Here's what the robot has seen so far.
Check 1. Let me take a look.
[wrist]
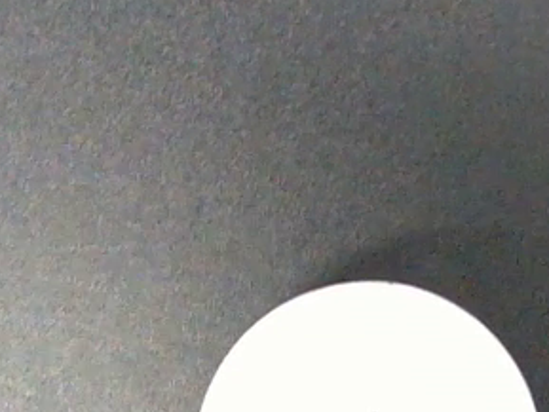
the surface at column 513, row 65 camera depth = 10.3 cm
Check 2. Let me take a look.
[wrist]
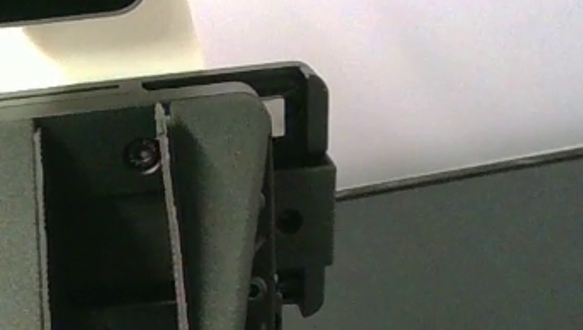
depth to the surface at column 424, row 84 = 75.9 cm
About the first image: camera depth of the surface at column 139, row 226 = 11.1 cm
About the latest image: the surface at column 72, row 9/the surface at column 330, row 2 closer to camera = The surface at column 72, row 9
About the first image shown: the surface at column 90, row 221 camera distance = 11.2 cm
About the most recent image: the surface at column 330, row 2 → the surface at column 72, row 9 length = 55.4 cm
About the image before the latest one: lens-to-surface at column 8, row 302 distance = 11.4 cm
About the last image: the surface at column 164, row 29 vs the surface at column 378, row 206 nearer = The surface at column 164, row 29
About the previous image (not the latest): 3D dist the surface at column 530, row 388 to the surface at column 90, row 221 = 6.2 cm
